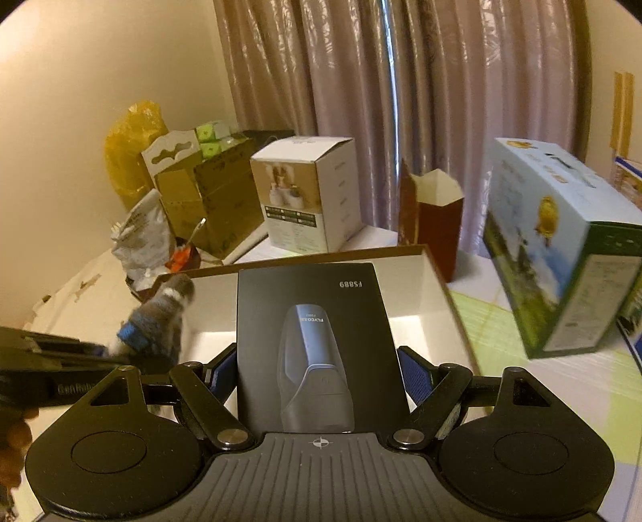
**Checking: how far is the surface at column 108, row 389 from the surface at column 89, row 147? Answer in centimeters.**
166

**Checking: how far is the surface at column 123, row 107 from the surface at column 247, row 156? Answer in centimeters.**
81

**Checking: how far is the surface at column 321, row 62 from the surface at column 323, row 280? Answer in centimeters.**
142

